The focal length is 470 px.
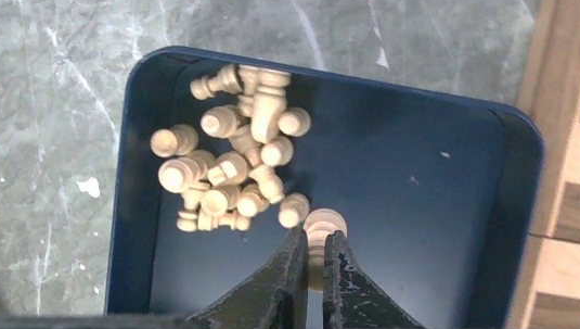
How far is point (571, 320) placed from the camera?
0.227 m

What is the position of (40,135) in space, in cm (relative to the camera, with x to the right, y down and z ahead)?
(-14.0, -1.6, 28.1)

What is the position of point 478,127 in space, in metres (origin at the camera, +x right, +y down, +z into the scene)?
(0.101, -0.020, 0.243)

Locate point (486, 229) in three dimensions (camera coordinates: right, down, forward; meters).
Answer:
(0.109, 0.036, 0.248)

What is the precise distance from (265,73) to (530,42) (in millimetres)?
141

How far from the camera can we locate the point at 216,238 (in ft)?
0.893

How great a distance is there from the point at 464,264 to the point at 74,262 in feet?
0.747

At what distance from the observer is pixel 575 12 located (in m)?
0.210

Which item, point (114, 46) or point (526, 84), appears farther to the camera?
point (114, 46)

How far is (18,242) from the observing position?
0.292 meters

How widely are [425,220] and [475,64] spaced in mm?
89

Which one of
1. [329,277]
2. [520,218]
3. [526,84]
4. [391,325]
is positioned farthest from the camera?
[526,84]

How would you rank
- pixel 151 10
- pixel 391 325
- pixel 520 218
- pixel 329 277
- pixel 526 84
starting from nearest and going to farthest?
1. pixel 391 325
2. pixel 329 277
3. pixel 520 218
4. pixel 526 84
5. pixel 151 10

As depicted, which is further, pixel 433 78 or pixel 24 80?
pixel 24 80

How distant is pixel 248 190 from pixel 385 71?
3.81 inches

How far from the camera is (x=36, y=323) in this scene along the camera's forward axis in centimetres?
3.6

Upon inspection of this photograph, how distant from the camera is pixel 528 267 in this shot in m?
0.226

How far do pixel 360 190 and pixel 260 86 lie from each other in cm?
7.9

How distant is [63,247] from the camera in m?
0.288

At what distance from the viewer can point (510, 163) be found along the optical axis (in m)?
0.230

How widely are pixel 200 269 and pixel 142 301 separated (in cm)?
3.5

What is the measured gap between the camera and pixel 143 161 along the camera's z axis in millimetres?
238
